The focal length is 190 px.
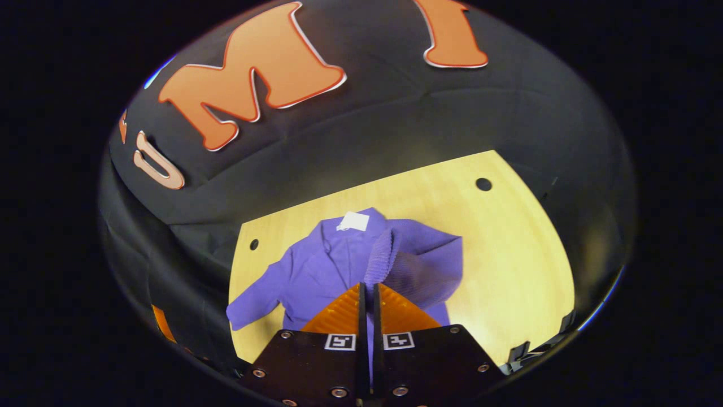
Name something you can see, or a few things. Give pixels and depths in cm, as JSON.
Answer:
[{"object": "purple garment", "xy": [334, 265], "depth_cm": 44.2}, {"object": "white tag", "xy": [353, 221], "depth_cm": 51.8}, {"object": "light wooden tabletop", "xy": [508, 255], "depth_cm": 31.5}]

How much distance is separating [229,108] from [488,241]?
0.650 meters

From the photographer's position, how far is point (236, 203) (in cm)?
54.0

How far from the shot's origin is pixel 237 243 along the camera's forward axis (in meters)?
0.663

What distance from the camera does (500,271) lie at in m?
0.302

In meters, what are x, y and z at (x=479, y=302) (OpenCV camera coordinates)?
(0.254, 0.229, 0.280)

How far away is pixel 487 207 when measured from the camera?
411mm

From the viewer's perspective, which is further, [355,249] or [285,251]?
[285,251]

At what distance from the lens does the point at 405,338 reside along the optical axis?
0.201 feet

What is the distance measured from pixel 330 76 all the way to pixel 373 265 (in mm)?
322

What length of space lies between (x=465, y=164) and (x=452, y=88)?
0.329 m

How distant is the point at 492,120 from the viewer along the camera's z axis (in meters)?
0.349

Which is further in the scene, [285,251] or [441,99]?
[285,251]

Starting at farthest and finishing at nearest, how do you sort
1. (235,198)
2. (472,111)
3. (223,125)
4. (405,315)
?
(235,198) > (472,111) > (223,125) > (405,315)

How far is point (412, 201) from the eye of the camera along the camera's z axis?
511mm

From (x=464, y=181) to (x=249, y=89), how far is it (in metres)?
0.603

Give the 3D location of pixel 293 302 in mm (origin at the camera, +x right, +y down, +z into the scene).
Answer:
(-185, 284, 402)

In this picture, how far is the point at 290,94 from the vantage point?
0.239m
